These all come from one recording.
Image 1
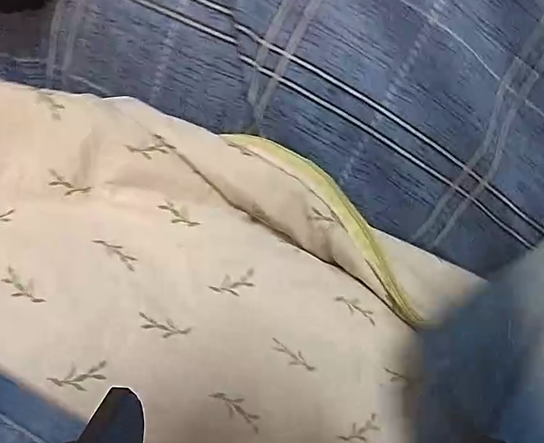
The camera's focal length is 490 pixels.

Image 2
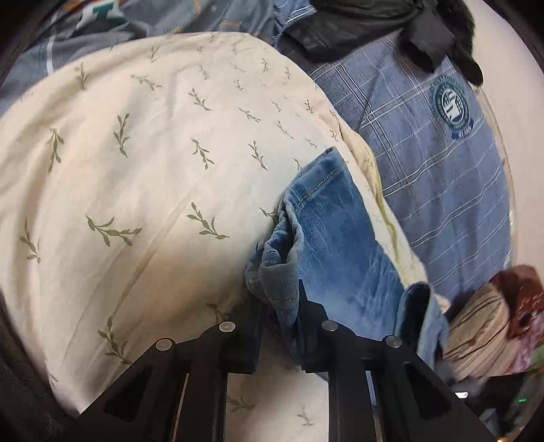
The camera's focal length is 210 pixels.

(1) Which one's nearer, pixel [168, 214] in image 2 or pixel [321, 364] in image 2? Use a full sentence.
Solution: Checking pixel [168, 214] in image 2 against pixel [321, 364] in image 2, the one with less depth is pixel [321, 364] in image 2.
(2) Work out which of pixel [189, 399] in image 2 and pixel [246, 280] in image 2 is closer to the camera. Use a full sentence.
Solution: Of pixel [246, 280] in image 2 and pixel [189, 399] in image 2, the one nearer the lens is pixel [189, 399] in image 2.
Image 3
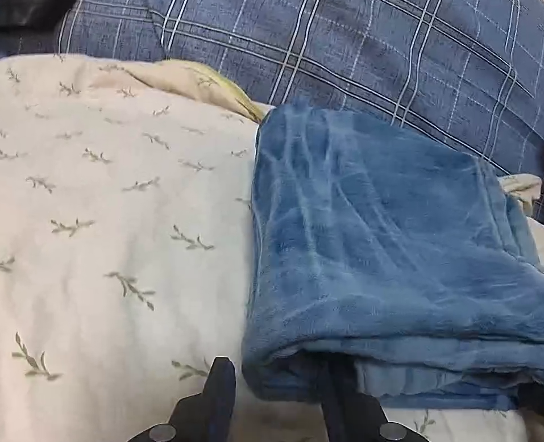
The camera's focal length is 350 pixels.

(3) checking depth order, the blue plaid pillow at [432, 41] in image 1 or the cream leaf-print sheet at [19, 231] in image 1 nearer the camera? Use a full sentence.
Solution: Between the cream leaf-print sheet at [19, 231] in image 1 and the blue plaid pillow at [432, 41] in image 1, the nearer to the camera turns out to be the cream leaf-print sheet.
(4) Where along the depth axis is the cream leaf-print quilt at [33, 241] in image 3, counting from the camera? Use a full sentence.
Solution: The distance from the camera to the cream leaf-print quilt at [33, 241] in image 3 is 15.3 cm.
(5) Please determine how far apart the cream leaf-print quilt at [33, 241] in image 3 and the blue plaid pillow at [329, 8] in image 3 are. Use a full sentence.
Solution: The blue plaid pillow at [329, 8] in image 3 lies at a distance from the cream leaf-print quilt at [33, 241] in image 3 of about 39.3 cm.
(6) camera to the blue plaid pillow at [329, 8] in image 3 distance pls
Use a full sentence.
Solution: The blue plaid pillow at [329, 8] in image 3 has a depth from the camera of 37.1 cm.
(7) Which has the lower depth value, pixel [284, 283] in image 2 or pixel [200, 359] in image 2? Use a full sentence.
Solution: In the depth comparison of pixel [284, 283] in image 2 and pixel [200, 359] in image 2, the closer one is pixel [200, 359] in image 2.
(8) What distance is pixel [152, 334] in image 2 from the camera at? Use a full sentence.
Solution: Seen from the camera, pixel [152, 334] in image 2 lies at a depth of 7.5 cm.
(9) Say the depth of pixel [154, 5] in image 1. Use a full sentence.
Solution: The image puts pixel [154, 5] in image 1 at a depth of 24.6 cm.
